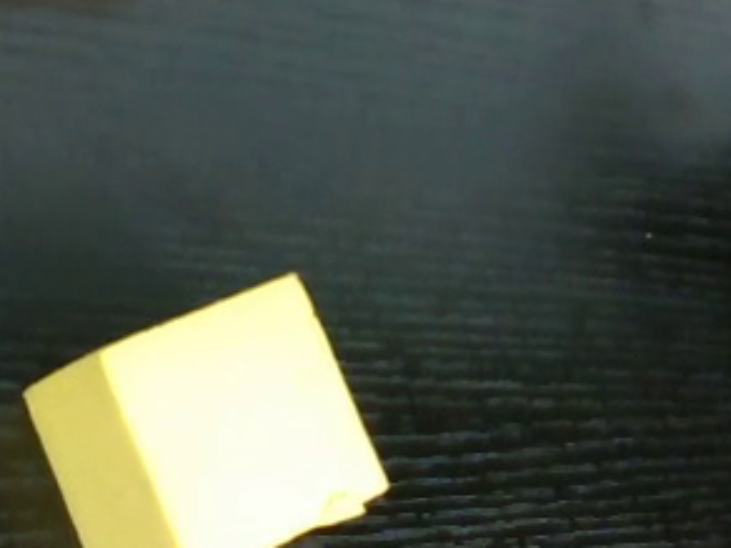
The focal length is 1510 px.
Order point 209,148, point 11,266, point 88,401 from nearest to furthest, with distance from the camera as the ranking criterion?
point 88,401, point 11,266, point 209,148

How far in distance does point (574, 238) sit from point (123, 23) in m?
0.10

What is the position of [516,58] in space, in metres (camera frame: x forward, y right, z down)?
(0.316, 0.031, -0.045)

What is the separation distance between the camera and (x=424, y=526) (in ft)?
0.90

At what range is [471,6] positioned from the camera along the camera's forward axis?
0.31 metres

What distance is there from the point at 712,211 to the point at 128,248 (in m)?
0.14

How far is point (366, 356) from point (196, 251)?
3.8 cm

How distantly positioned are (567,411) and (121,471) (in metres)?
0.11

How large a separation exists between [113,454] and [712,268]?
156 millimetres

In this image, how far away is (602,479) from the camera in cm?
29.8

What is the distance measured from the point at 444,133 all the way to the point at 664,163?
0.184 feet

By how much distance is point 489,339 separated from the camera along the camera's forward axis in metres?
0.29

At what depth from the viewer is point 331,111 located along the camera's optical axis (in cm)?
28.9

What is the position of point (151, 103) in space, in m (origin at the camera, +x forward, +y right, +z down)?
(0.269, -0.038, -0.031)

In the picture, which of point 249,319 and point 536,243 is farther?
point 536,243

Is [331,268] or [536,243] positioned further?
[536,243]

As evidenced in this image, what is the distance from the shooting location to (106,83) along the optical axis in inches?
10.44

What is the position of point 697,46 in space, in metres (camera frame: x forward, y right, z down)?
(0.344, 0.074, -0.051)

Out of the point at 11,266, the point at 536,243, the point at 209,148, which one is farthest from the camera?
the point at 536,243

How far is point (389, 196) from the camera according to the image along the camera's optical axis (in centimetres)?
29.0

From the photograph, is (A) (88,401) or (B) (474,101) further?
(B) (474,101)

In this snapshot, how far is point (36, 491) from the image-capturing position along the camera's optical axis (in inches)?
9.43

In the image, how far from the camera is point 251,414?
22.5 centimetres
